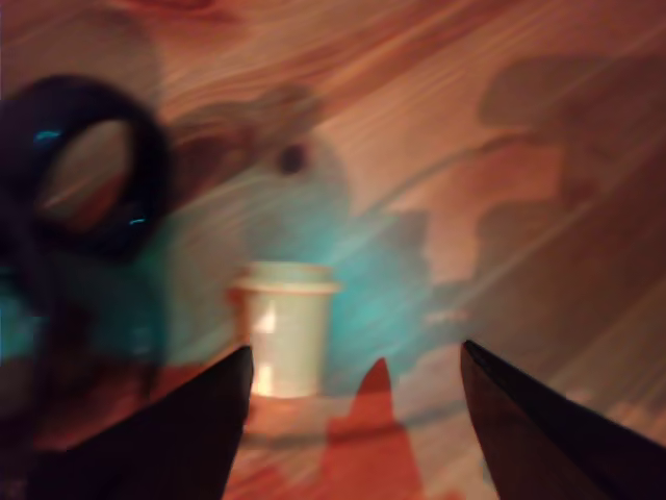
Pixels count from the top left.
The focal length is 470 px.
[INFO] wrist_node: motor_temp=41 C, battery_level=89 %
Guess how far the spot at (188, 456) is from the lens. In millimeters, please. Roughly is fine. approximately 93 mm
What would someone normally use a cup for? Holding a drink
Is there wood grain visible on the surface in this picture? Yes, the surface shows streaks of wood grain.
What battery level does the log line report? 89 %
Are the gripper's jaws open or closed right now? Open
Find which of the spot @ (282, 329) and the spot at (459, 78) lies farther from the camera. the spot at (459, 78)
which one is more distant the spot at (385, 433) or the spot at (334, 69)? the spot at (334, 69)
